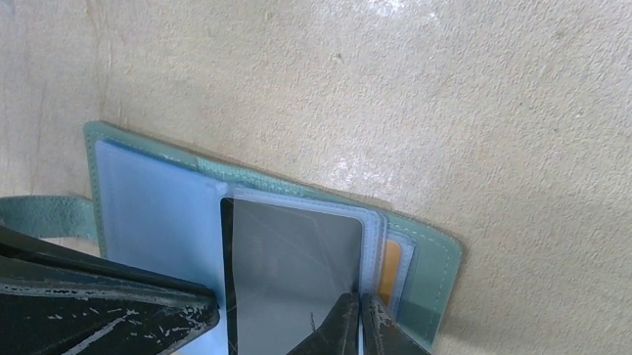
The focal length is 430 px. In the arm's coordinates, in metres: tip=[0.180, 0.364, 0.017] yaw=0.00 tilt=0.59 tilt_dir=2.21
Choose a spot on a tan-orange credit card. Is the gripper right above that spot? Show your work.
Tan-orange credit card: at (392, 247)
Spot straight below the gripper: (372, 294)
Error right in the image: about 0.009 m
Error up in the image: about 0.021 m
Image right, in the arm's axes = (cos(yaw), sin(yaw)) = (cos(0.00), sin(0.00)) = (1.000, 0.000)
Image up, in the arm's axes = (-sin(yaw), cos(yaw)) = (0.000, 1.000)
Move = error right * image right + error up * image up = 0.009 * (1.000, 0.000) + 0.021 * (0.000, 1.000) = (0.009, 0.021) m
New position = tip + move = (0.180, 0.364) + (0.009, 0.021) = (0.189, 0.385) m
Distance to move = sqrt(0.009^2 + 0.021^2) = 0.023 m
Lined up (within 0.02 m)? 0.023 >= 0.02, so no
